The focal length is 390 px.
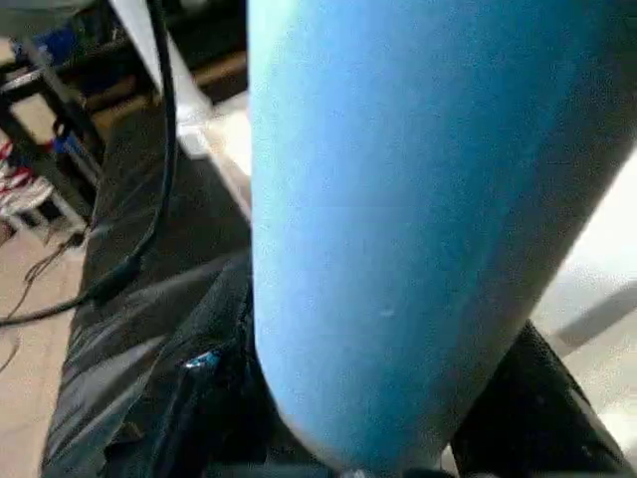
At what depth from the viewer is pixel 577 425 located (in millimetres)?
60

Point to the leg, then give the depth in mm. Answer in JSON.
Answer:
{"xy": [397, 200], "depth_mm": 45}

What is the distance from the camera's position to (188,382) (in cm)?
6.4

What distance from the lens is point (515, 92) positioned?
0.038 meters

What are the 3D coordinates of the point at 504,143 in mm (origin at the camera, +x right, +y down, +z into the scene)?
(20, -11, 41)

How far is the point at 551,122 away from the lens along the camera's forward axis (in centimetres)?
4.0

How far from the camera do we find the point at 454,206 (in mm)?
44

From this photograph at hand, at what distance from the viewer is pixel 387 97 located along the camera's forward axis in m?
0.040

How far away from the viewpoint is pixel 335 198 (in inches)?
1.88

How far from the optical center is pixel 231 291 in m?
0.083

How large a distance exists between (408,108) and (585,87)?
1.8 cm

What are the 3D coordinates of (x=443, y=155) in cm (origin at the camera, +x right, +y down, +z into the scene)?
(1.4, -0.9, 4.2)
